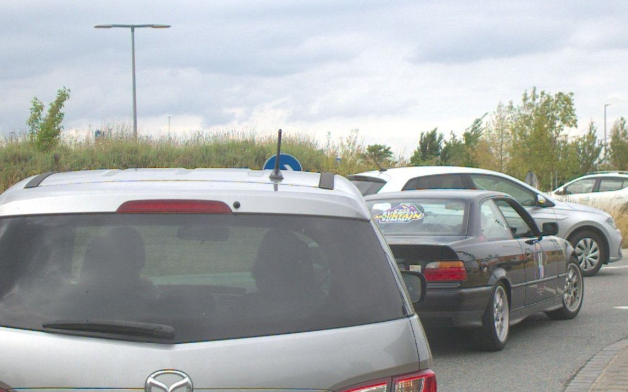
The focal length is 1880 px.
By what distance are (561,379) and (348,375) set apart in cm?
878

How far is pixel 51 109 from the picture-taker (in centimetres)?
3531

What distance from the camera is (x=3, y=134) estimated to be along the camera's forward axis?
3893cm

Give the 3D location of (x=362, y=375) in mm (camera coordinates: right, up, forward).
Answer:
(145, -541, 5676)

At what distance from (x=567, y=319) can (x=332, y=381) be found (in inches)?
497

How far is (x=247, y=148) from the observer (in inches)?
1338

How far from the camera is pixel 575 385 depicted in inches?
547

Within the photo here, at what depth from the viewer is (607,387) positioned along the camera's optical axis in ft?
45.6

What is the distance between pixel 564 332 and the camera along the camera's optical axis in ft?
56.7

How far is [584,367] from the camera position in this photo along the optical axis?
14.9 m

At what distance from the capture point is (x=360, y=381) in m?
5.62

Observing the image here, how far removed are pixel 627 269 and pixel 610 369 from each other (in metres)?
11.5

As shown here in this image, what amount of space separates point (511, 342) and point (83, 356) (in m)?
10.5

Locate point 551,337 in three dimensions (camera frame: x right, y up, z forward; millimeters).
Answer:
(2130, -1263, 16893)

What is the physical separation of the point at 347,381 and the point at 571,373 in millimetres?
9163

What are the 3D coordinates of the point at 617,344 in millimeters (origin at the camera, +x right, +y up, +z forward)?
(2638, -1278, 16387)

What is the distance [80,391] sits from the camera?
18.4ft
